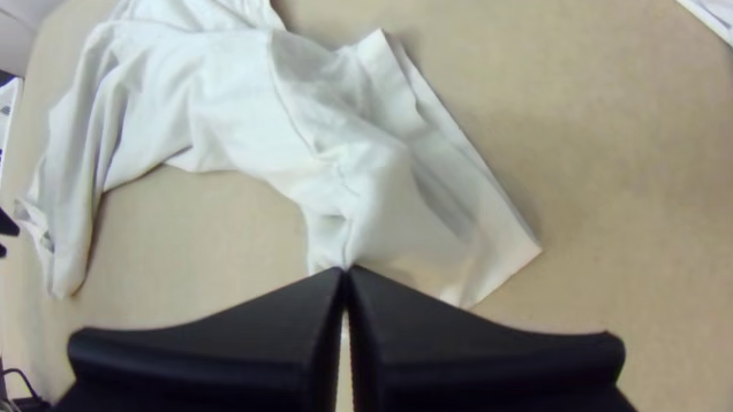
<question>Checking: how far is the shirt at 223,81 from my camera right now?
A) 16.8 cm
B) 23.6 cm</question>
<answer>B</answer>
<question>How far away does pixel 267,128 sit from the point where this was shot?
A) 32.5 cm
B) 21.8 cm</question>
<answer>B</answer>
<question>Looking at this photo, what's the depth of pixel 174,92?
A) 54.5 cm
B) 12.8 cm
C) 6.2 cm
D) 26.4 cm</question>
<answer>D</answer>
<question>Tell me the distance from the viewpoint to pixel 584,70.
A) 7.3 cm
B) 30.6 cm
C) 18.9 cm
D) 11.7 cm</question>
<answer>C</answer>
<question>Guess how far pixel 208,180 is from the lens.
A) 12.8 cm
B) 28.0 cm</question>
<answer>B</answer>
